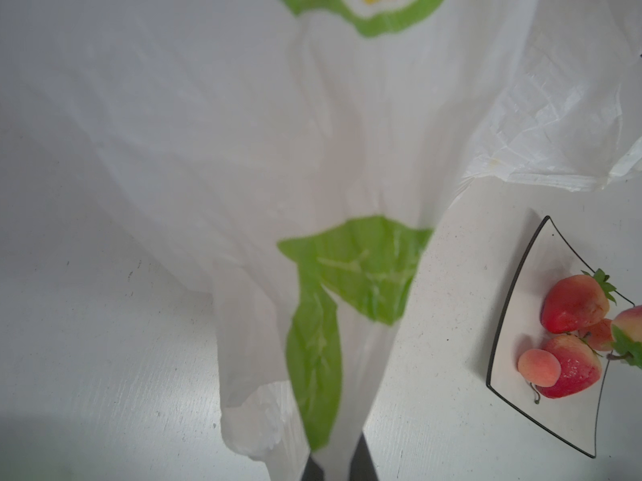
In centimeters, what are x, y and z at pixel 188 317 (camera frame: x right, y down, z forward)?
(-10.5, 5.8, 21.0)

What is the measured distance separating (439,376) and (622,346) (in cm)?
21.9

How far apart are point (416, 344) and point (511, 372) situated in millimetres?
142

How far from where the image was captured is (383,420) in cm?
26.2

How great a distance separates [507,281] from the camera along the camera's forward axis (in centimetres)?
34.2

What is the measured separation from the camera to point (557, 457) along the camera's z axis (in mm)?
341

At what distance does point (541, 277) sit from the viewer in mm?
355

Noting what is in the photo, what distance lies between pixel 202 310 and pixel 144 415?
80 mm

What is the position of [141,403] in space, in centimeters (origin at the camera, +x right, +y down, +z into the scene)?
(-13.4, 11.4, 19.3)

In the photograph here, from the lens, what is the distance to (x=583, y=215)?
414mm

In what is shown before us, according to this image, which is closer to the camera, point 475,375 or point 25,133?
point 25,133

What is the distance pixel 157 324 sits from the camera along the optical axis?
20.2 cm

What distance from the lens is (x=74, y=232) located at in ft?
0.628

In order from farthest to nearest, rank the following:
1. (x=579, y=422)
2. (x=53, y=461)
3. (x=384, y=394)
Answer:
(x=579, y=422) > (x=384, y=394) > (x=53, y=461)

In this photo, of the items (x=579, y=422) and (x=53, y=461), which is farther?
(x=579, y=422)

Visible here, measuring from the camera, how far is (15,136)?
187 mm

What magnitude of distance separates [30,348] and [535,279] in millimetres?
508
